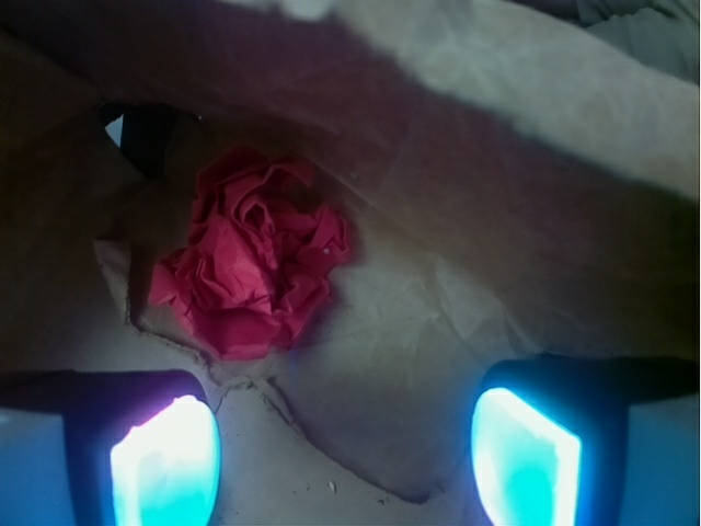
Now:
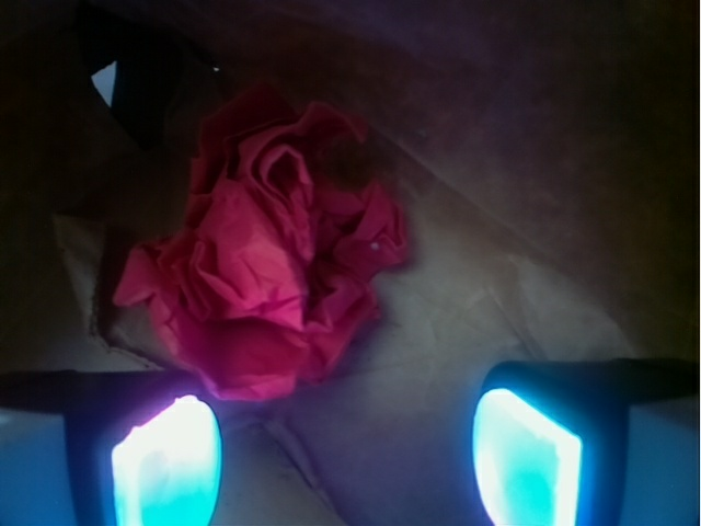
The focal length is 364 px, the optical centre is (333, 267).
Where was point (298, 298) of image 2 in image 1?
[267, 296]
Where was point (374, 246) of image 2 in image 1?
[325, 251]
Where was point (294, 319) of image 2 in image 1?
[266, 308]
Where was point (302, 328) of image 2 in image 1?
[272, 314]
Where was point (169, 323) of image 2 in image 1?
[186, 315]
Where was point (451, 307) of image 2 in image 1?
[389, 291]
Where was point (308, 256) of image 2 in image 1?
[274, 267]
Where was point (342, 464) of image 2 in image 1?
[310, 406]
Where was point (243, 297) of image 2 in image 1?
[233, 296]
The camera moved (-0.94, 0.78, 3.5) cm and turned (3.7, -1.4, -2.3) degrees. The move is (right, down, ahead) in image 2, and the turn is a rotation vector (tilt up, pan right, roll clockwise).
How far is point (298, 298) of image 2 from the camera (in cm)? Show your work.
Match in image 1: (267, 296)
Lens distortion: small
Corrected for the turn = (267, 296) rotated by (-3.7, 1.4, 2.3) degrees = (274, 317)
Disparity in x = 274 - 298 = -24 px
Pixels from centre = 274 - 333 = -59 px
Depth = (focal length · move right - pixels from centre · move ahead) / disparity = (364 · (-0.94) - (-59) · 3.5) / (-24) = (-342.16 - (-206.5)) / (-24) = -135.66 / (-24) = 5.7 cm
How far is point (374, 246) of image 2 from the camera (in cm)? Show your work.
Match in image 1: (325, 251)
Lens distortion: small
Corrected for the turn = (325, 251) rotated by (-3.7, 1.4, 2.3) degrees = (334, 274)
Disparity in x = 334 - 374 = -40 px
Pixels from centre = 334 - 333 = 1 px
Depth = (focal length · move right - pixels from centre · move ahead) / disparity = (364 · (-0.94) - 1 · 3.5) / (-40) = (-342.16 - 3.5) / (-40) = -345.66 / (-40) = 8.6 cm
